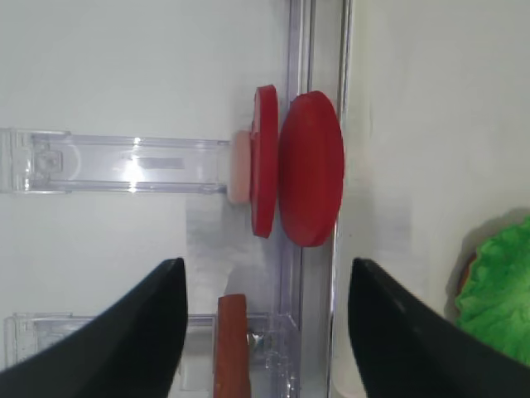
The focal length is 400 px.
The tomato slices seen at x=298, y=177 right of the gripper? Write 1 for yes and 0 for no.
1

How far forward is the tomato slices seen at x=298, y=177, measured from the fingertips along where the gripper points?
Approx. 8.6 cm.

